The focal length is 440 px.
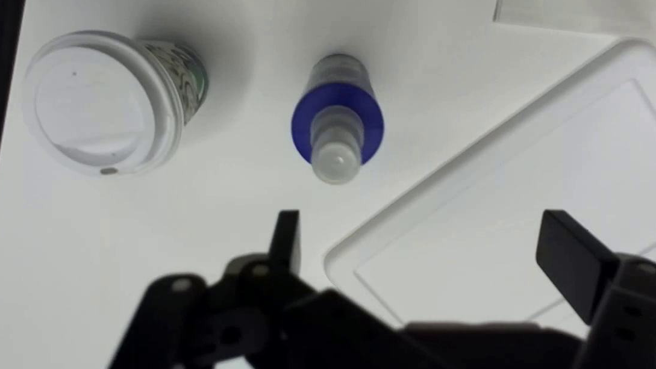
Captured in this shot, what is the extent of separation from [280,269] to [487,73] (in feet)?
0.985

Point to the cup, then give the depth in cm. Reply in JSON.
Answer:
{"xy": [99, 106], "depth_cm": 24.6}

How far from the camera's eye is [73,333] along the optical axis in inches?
18.64

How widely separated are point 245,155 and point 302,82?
8.3 centimetres

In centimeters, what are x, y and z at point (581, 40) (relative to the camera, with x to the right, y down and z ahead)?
(20.0, -11.4, 34.3)

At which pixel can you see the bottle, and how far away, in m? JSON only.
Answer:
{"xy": [339, 118], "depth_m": 0.208}

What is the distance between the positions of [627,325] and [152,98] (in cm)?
23.4

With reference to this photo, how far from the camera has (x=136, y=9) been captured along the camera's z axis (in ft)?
1.134

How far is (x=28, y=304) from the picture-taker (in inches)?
18.17

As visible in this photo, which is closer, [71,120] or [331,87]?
[331,87]

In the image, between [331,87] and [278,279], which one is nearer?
[278,279]

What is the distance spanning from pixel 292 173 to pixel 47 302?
29.4 cm

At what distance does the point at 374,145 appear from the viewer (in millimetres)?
239

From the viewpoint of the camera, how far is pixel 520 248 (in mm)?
414

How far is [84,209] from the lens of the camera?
0.417 metres

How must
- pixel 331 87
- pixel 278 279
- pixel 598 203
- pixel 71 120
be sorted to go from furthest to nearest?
1. pixel 598 203
2. pixel 71 120
3. pixel 331 87
4. pixel 278 279

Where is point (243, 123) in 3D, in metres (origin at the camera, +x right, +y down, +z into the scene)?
(-0.073, -0.053, 0.379)

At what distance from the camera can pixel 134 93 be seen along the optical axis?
0.791 ft

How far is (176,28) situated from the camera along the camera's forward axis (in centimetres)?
35.0
